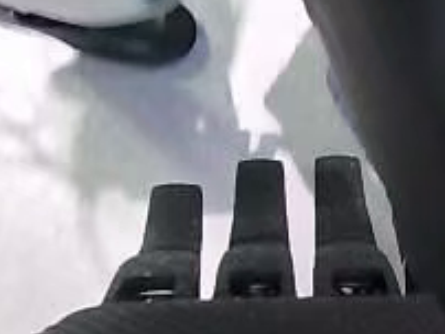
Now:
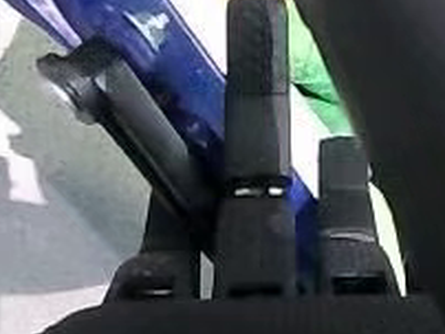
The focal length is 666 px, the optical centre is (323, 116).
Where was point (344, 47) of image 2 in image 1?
on the gripper
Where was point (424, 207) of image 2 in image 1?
on the gripper
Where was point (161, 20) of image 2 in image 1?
hidden
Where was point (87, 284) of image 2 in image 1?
hidden
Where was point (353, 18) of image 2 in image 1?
on the gripper
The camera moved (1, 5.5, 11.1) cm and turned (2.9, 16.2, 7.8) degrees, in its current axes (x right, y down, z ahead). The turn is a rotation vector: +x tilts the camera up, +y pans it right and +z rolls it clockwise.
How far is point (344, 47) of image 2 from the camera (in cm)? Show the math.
Same point in image 1: it moves with the camera, so can't triangulate
Depth by eye ≈ 6.9 cm
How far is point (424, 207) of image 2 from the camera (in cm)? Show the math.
Same point in image 1: it moves with the camera, so can't triangulate
Depth by eye ≈ 6.2 cm
